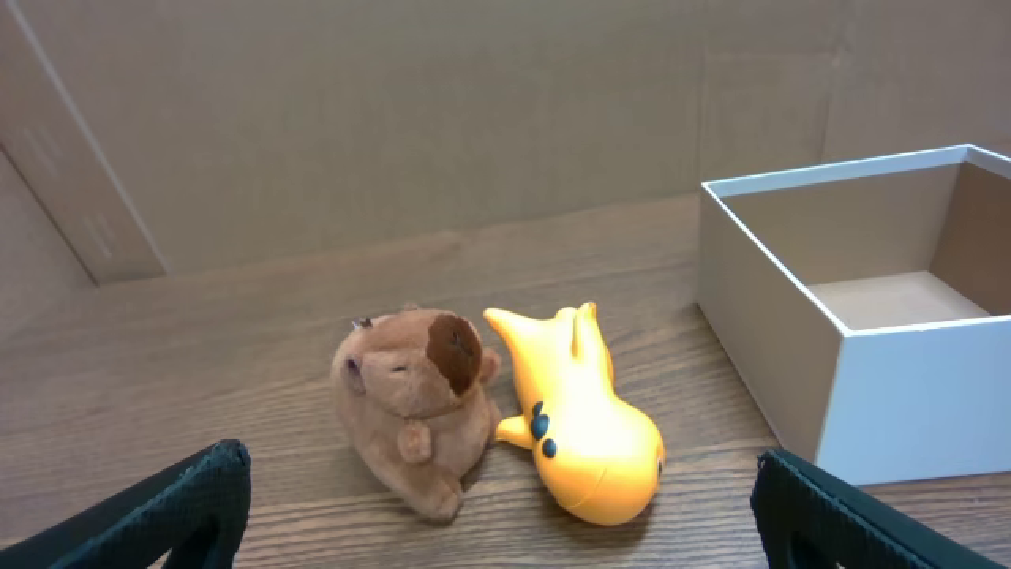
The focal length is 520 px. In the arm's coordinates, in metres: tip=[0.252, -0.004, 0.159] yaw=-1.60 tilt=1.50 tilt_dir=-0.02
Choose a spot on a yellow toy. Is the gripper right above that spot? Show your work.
Yellow toy: at (591, 437)
Where the gripper would land: below the picture
Error right in the picture: about 0.024 m
Error up in the picture: about 0.106 m
Picture right, in the arm's axes = (cos(yaw), sin(yaw)) = (cos(-1.60), sin(-1.60)) = (-0.029, -1.000)
Picture up, in the arm's axes = (-sin(yaw), cos(yaw)) = (1.000, -0.029)
Move = error right * picture right + error up * picture up = 0.024 * (-0.029, -1.000) + 0.106 * (1.000, -0.029) = (0.105, -0.027) m
Target = tip + move = (0.252, -0.004) + (0.105, -0.027) = (0.357, -0.031) m
Length of the move = sqrt(0.105^2 + (-0.027)^2) = 0.108 m
Lined up (within 0.02 m)? 0.108 >= 0.02, so no
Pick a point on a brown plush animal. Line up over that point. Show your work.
Brown plush animal: at (413, 370)
Where the gripper would land: below the picture
Error right in the picture: about -0.057 m
Error up in the picture: about 0.127 m
Picture right, in the arm's axes = (cos(yaw), sin(yaw)) = (cos(-1.60), sin(-1.60)) = (-0.029, -1.000)
Picture up, in the arm's axes = (-sin(yaw), cos(yaw)) = (1.000, -0.029)
Move = error right * picture right + error up * picture up = -0.057 * (-0.029, -1.000) + 0.127 * (1.000, -0.029) = (0.129, 0.053) m
Target = tip + move = (0.252, -0.004) + (0.129, 0.053) = (0.381, 0.049) m
Length of the move = sqrt(0.129^2 + 0.053^2) = 0.139 m
Lined up before moving (within 0.02 m)? 0.139 >= 0.02, so no
